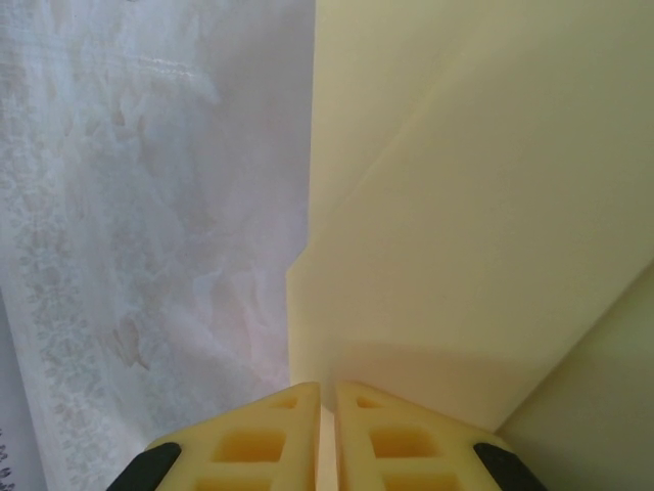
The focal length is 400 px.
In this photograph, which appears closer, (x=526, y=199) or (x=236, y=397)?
(x=526, y=199)

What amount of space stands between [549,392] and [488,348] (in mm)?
10

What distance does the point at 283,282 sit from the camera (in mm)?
103

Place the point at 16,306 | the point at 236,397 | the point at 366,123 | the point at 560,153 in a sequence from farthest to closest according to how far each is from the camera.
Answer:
the point at 16,306, the point at 236,397, the point at 366,123, the point at 560,153

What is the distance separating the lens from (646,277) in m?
0.050

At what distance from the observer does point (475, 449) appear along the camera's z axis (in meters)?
0.061

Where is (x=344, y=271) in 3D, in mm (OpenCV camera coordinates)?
(4, 5, 86)

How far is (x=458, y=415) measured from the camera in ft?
0.236

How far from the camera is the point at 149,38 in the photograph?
13.0 centimetres

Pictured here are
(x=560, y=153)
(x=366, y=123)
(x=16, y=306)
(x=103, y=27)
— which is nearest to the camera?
(x=560, y=153)

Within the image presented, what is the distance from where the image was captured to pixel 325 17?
7.9 cm

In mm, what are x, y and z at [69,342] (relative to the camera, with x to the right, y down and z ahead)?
(-190, 68, 294)

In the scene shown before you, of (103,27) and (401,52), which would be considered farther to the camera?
(103,27)

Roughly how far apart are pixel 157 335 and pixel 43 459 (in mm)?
549

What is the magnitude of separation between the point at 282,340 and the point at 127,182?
103mm

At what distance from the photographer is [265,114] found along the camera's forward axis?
3.78 inches

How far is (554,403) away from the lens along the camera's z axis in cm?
6.0

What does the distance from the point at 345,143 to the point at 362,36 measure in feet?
0.064

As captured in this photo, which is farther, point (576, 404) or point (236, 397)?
point (236, 397)

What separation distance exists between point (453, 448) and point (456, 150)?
47 millimetres

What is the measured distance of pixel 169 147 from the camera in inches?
5.23

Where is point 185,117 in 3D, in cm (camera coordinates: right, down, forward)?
(-4.3, -4.0, 12.2)

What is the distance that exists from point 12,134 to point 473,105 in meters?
0.365
